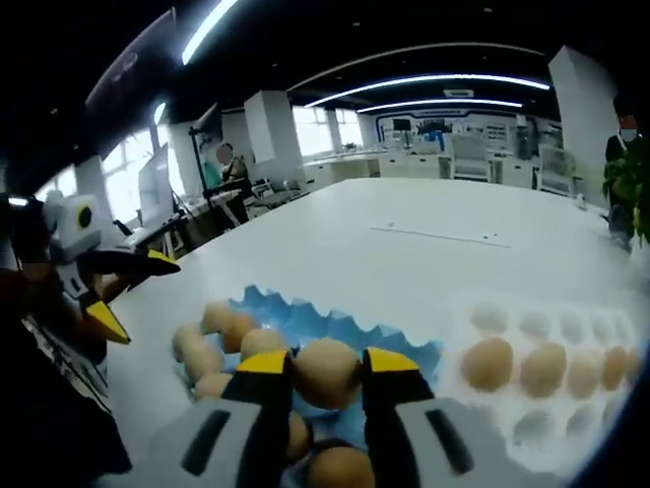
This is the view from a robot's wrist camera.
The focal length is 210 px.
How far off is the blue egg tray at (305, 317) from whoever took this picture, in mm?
Looks like 209 mm.

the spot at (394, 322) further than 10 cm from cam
Yes

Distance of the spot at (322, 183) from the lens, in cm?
About 330.7 cm.

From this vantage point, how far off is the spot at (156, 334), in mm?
It's roughly 238 mm from the lens.

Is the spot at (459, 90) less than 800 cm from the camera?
Yes

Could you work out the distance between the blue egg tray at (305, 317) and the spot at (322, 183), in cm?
approx 330.8 cm

